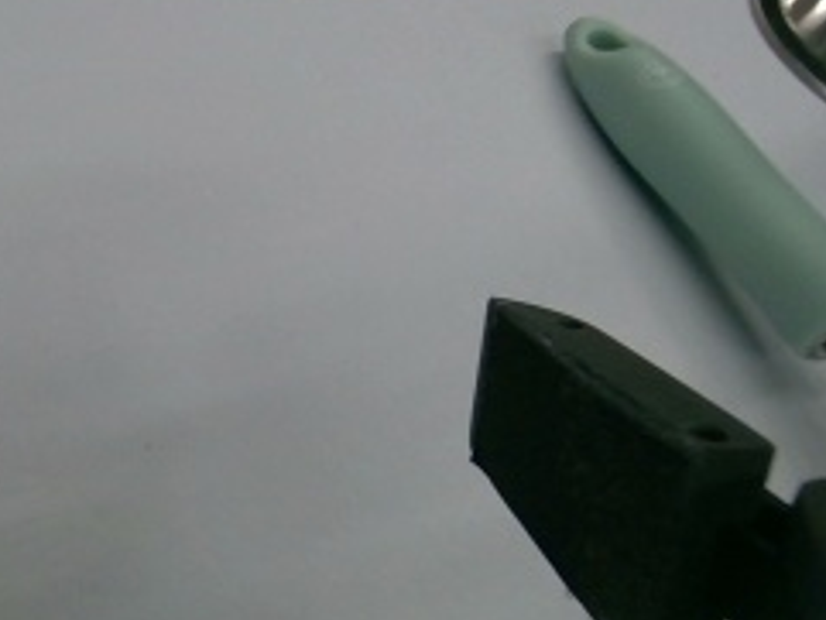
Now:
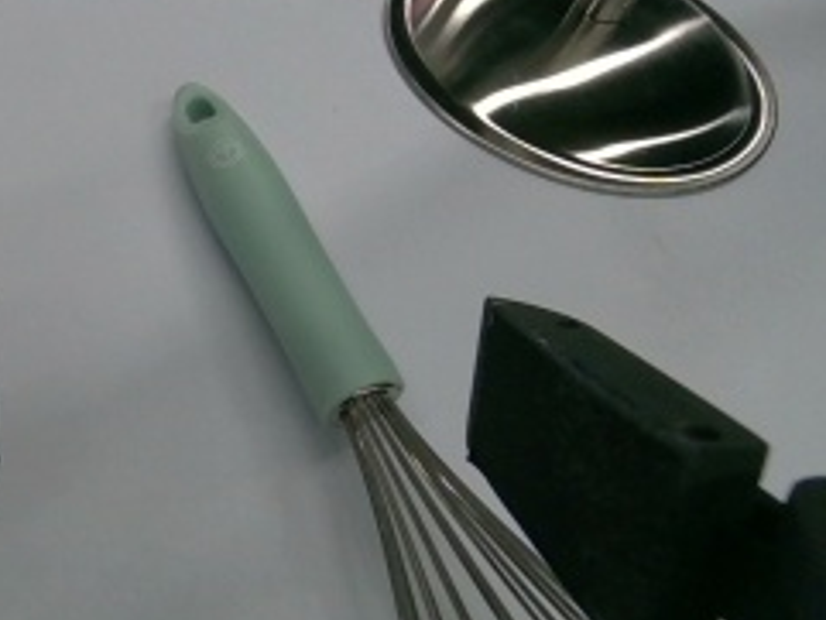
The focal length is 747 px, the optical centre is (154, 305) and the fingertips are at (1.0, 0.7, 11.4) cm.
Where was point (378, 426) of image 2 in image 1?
out of view
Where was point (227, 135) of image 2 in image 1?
[652, 62]
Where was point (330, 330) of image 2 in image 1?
[813, 253]
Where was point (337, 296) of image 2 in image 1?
[809, 223]
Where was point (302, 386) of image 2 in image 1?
[745, 314]
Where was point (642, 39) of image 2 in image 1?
out of view
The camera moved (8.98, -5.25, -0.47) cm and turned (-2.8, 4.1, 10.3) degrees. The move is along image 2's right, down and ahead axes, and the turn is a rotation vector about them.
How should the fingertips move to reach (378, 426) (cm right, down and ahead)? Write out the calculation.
In image 1: out of view, so can't triangulate
Estimated depth ≈ 17.6 cm
Right of the camera = (x − centre x) × depth ÷ focal length = (378 − 154) × 17.6 ÷ 747 = 5.3 cm
Down from the camera = (y − centre y) × depth ÷ focal length = (426 − 305) × 17.6 ÷ 747 = 2.9 cm
Offset = (right, down, depth) − fingertips = (5.3, 2.9, 17.6) − (1.0, 0.7, 11.4) = (4.3, 2.2, 6.2) cm
Is that point where the fingertips would close? no
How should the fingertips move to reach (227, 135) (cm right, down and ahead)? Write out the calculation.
In image 1: (652, 62)
Lens distortion: small
Without the rotation = (652, 62) rotated by (2.8, -4.1, -10.3) degrees = (535, -47)
Parallax in x = 535 − 227 = 308 px
Pixels from centre = 535 − 154 = 381 px
Depth = (focal length × move right − pixels from centre × move ahead) ÷ parallax = (747 × 8.98 − 381 × (-0.47)) ÷ 308 = (6708.06 − (-179.07)) ÷ 308 = 6887.13 ÷ 308 = 22.4 cm
Right of the camera = (x − centre x) × depth ÷ focal length = (227 − 154) × 22.4 ÷ 747 = 2.2 cm
Down from the camera = (y − centre y) × depth ÷ focal length = (135 − 305) × 22.4 ÷ 747 = -5.1 cm
Offset = (right, down, depth) − fingertips = (2.2, -5.1, 22.4) − (1.0, 0.7, 11.4) = (1.2, -5.8, 11.0) cm
Is that point where the fingertips would close? no
